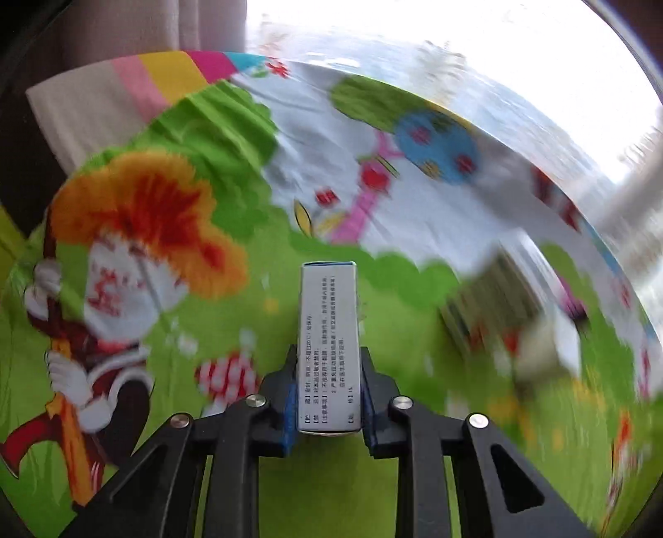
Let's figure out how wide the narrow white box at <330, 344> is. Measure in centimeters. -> ~2.5 centimeters.
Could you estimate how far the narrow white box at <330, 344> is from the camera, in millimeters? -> ~99 millimeters.
